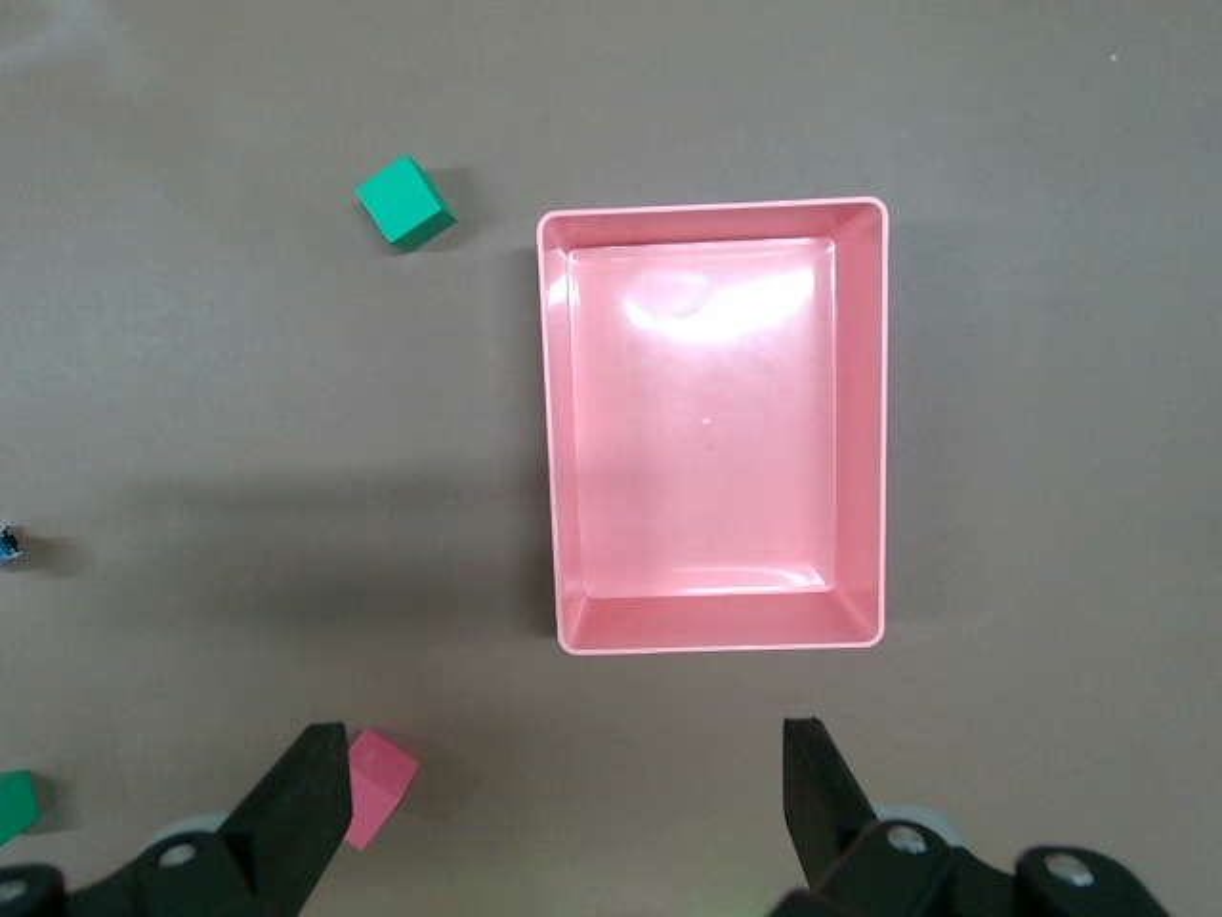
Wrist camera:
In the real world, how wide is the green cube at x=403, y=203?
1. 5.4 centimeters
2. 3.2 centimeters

1

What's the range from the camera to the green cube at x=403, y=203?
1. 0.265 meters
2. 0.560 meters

2

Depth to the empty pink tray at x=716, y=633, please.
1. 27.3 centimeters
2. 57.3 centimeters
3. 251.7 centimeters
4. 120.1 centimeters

2

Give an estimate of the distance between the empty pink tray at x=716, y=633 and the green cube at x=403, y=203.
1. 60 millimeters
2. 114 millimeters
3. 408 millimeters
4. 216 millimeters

3

